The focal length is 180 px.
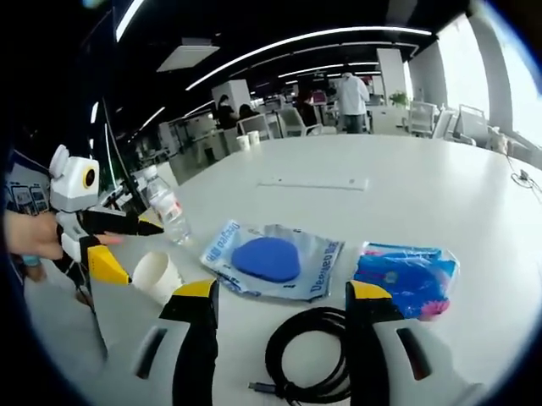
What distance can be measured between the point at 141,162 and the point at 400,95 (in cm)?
657.1

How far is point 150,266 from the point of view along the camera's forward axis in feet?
0.652

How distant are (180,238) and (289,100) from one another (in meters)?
3.626

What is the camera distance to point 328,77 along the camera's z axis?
2.553 m

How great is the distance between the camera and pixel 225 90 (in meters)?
4.684

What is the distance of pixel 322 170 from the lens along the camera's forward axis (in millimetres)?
507

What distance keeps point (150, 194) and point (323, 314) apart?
354 millimetres

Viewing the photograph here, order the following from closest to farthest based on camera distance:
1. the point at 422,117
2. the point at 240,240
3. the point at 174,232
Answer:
the point at 240,240
the point at 174,232
the point at 422,117

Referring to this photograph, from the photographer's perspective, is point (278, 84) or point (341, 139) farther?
point (278, 84)

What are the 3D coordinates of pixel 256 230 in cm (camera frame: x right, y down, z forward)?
(-4.2, 4.4, 31.3)

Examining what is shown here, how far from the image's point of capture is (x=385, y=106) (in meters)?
2.305

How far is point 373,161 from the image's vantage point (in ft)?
1.623

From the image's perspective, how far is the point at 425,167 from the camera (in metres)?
0.397

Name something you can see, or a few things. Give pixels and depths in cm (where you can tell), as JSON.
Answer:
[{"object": "bottle", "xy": [167, 207], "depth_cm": 30.0}, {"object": "cable", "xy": [310, 356]}]

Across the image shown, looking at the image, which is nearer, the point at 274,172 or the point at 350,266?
the point at 350,266

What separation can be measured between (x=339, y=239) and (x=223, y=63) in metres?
4.954

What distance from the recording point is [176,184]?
6.188 feet

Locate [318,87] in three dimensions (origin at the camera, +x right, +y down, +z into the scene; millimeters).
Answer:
(700, -2135, 2665)
